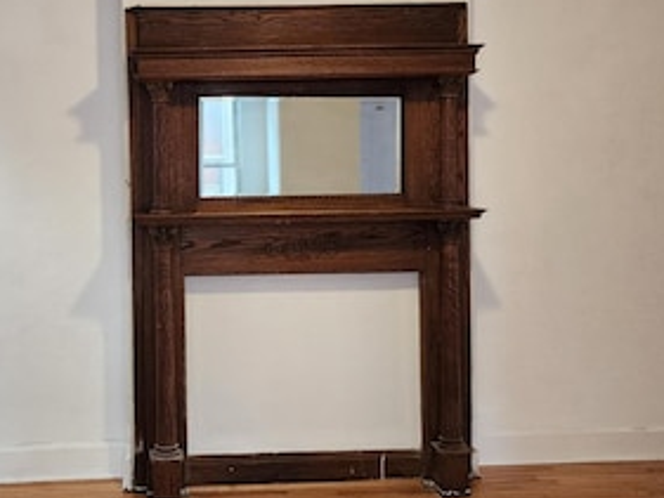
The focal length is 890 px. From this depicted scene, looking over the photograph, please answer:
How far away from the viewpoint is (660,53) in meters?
4.24

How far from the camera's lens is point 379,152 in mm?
3850

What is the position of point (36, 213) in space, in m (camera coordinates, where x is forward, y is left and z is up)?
(3.76, 1.30, 0.15)

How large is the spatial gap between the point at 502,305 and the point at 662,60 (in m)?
1.32

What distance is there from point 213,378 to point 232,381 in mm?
83

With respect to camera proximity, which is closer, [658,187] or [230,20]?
[230,20]

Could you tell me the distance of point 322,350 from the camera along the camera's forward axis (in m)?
3.95

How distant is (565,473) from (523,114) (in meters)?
1.60

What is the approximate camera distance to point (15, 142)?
3.71 m

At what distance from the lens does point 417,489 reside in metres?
3.94

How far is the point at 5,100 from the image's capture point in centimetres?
368

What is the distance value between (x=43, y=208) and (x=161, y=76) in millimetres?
838

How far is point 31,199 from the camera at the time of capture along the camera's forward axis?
375 centimetres

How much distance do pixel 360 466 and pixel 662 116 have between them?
6.81 feet

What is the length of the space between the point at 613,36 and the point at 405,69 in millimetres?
1097

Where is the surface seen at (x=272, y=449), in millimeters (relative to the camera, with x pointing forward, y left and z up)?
(3942, 268, -871)

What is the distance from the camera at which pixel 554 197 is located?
4214mm

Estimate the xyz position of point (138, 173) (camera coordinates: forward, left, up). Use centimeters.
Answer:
(366, 82, 32)

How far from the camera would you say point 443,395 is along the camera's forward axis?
3.90 m

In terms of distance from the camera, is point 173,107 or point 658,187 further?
point 658,187
